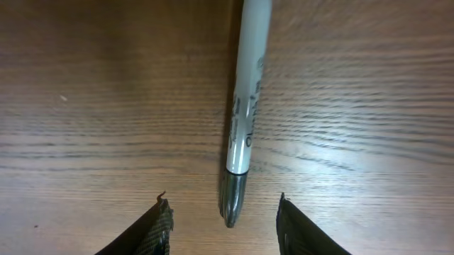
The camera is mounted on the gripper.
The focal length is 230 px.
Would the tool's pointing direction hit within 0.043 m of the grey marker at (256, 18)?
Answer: No
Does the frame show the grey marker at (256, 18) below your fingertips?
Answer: No
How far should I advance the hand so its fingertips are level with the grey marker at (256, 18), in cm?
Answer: 2.9 cm
